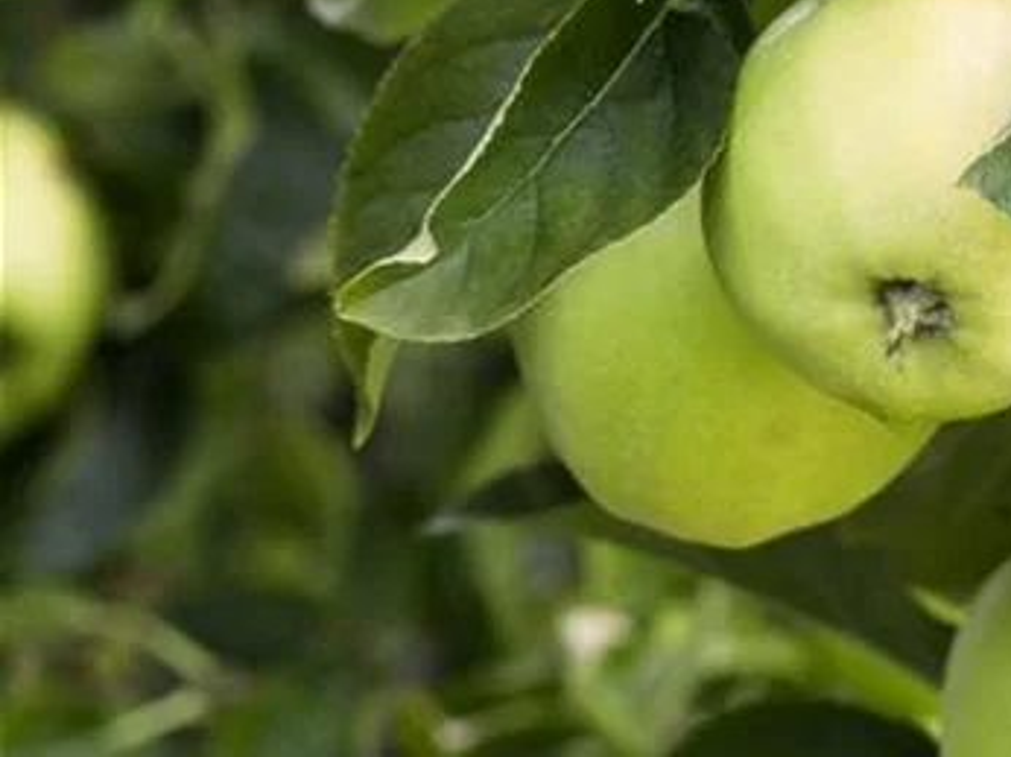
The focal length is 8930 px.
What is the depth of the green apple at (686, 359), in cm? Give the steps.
Endpoints: (584, 260), (840, 518)
Real size ≈ 6.2 cm
Size in pixels = √((840 − 584)² + (518 − 260)²) = 363 px
Distance from the camera = focal length × real size / size in pixels = 8930 × 6.2 / 363 = 152.5 cm
